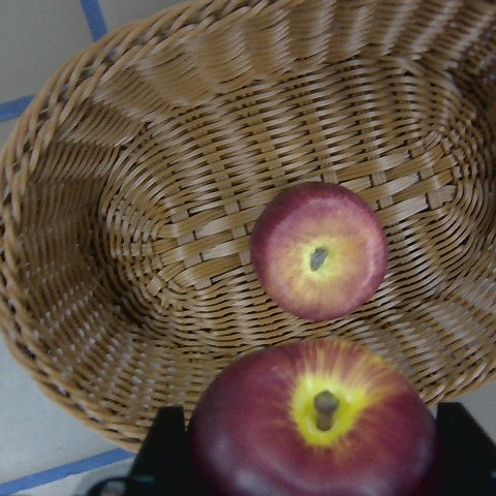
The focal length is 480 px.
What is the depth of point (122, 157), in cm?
28.8
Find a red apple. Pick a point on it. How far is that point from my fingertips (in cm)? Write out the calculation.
Where the fingertips would meet: pixel (308, 421), depth ≈ 16.0 cm
Red apple: pixel (317, 240), depth ≈ 24.4 cm
Forward = object depth - fingertip depth = 24.4 - 16.0 = 8.4 cm
Right of the fingertips ≈ 1.1 cm
Down from the fingertips ≈ -6.2 cm
Total distance = sqrt(forward^2 + right^2 + down^2) = sqrt(8.4^2 + 1.1^2 + (-6.2)^2) = 10.5 cm
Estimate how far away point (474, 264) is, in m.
0.331
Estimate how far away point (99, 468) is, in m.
0.339
